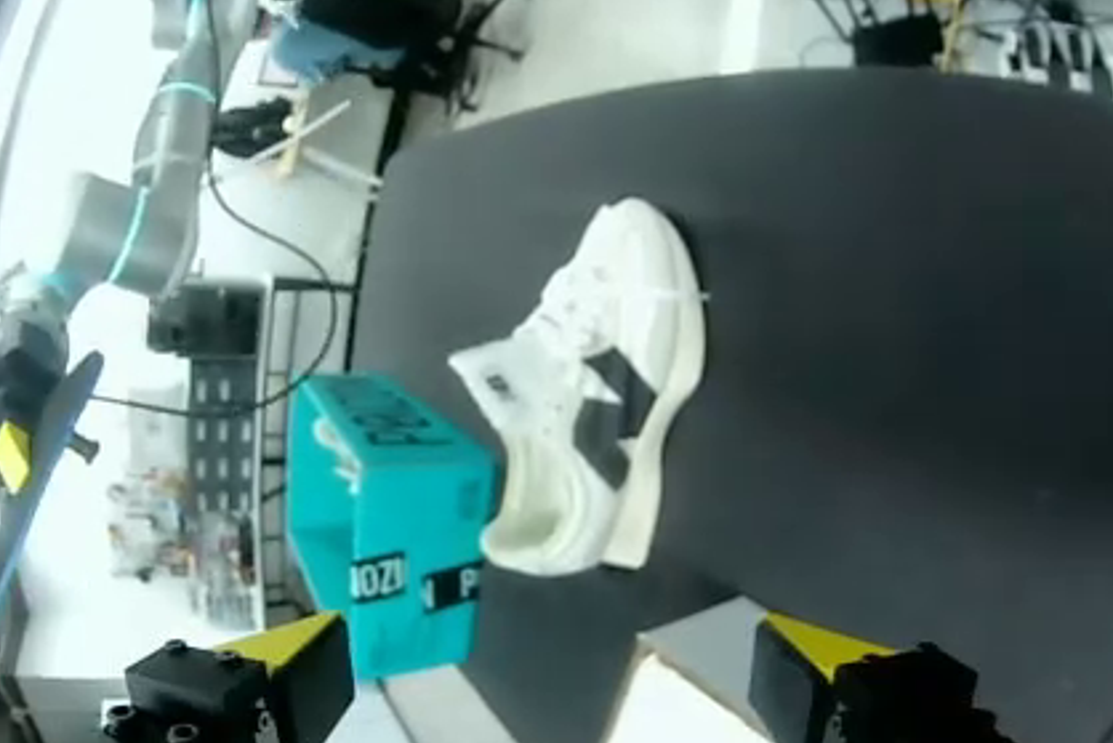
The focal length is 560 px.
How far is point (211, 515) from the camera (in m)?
2.873
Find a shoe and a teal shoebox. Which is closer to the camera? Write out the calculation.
Shoe: at (587, 384), depth: about 37.8 cm
Teal shoebox: at (390, 488), depth: about 54.5 cm
Comparison: 37.8 < 54.5
Answer: shoe
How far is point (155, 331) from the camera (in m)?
2.227
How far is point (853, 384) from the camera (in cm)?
30.0
